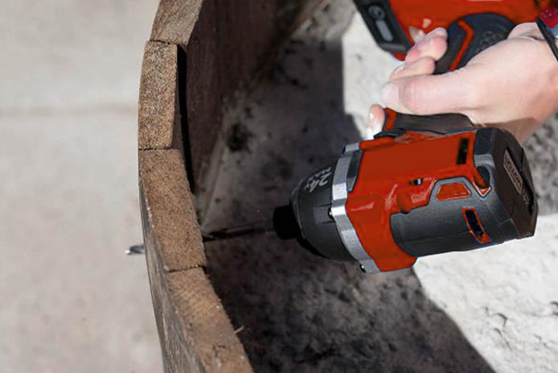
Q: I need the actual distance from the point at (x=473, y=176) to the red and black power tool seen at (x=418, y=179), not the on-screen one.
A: About 0.036m.
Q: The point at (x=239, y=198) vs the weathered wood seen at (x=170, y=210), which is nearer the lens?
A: The weathered wood seen at (x=170, y=210) is nearer.
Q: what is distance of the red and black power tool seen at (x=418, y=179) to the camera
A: It's roughly 0.749m from the lens.
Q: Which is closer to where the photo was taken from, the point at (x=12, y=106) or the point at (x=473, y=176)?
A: Pretty sure it's the point at (x=473, y=176).
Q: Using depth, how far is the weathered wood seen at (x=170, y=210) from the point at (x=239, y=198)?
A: Looks like 0.221m.
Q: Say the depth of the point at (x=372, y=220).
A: It's 0.766m away.
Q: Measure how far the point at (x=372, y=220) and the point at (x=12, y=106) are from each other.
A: 0.397m
